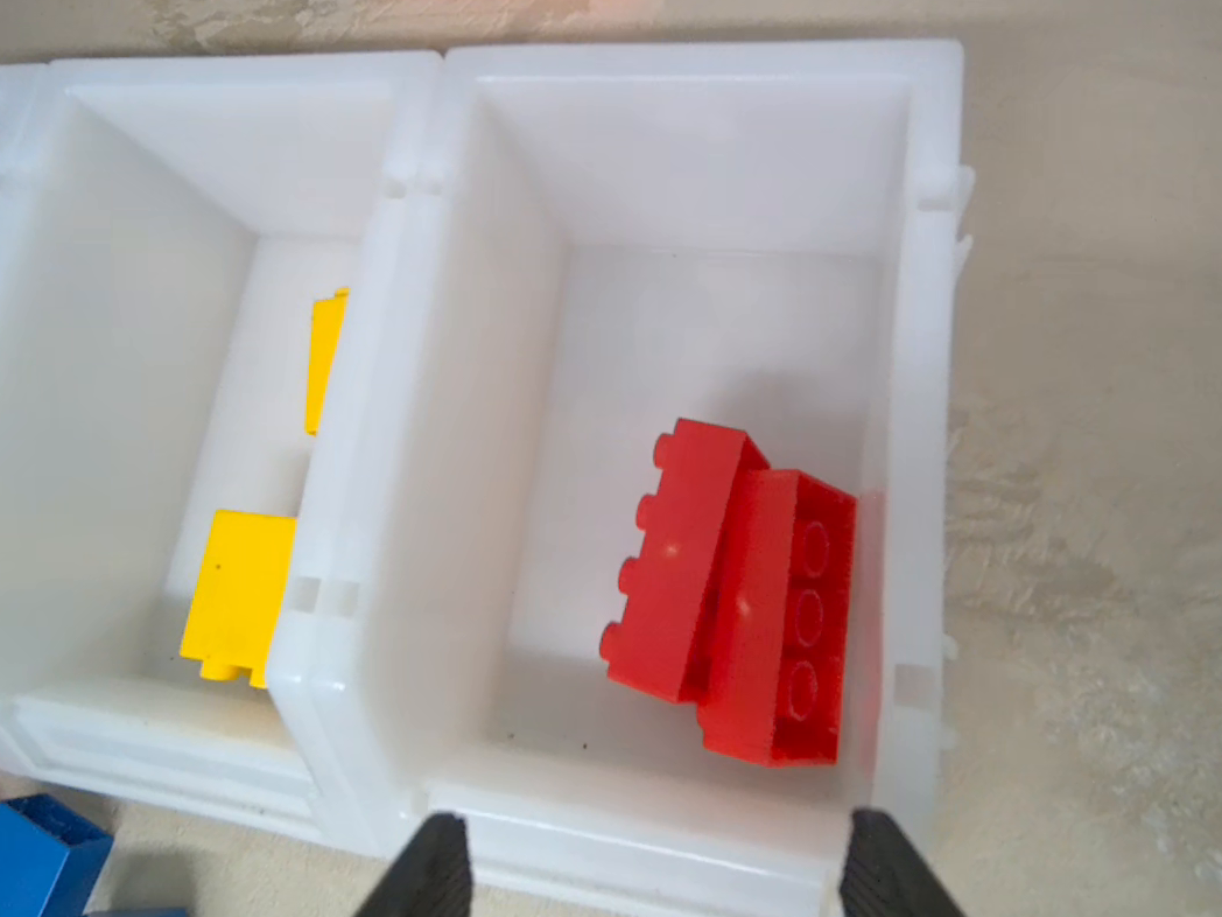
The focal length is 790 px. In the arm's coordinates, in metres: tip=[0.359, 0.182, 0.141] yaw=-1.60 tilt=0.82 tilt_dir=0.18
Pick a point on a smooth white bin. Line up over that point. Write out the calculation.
Smooth white bin: at (702, 154)
Going straight down, the gripper lands at: (742, 785)
Gap right in the image: about 0.000 m
Gap up in the image: about 0.141 m
Image right, in the arm's axes = (cos(yaw), sin(yaw)) = (cos(-1.60), sin(-1.60)) = (-0.029, -1.000)
Image up, in the arm's axes = (-sin(yaw), cos(yaw)) = (1.000, -0.029)
Move = gap right * image right + gap up * image up = 0.000 * (-0.029, -1.000) + 0.141 * (1.000, -0.029) = (0.141, -0.004) m
New position = tip + move = (0.359, 0.182) + (0.141, -0.004) = (0.500, 0.178) m
Length of the move = sqrt(0.141^2 + (-0.004)^2) = 0.141 m
Lined up to begin with (within 0.02 m)? 0.141 >= 0.02, so no
